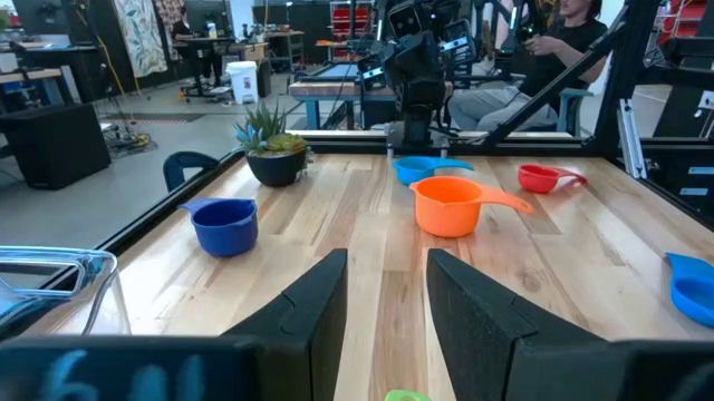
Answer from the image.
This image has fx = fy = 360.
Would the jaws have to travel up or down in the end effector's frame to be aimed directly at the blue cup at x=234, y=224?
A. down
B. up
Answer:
A. down
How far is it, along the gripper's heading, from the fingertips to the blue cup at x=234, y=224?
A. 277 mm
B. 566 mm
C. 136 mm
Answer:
A. 277 mm
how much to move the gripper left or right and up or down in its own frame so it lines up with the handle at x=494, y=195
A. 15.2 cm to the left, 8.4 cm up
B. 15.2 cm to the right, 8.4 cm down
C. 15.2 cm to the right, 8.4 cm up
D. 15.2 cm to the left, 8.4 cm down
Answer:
B. 15.2 cm to the right, 8.4 cm down
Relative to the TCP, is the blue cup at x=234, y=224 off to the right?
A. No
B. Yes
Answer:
A. No
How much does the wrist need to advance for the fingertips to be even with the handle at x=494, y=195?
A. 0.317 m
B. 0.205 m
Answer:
A. 0.317 m
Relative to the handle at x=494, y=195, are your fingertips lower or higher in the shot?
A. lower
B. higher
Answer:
A. lower
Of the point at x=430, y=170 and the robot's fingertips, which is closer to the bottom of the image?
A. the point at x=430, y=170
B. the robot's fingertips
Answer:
B. the robot's fingertips
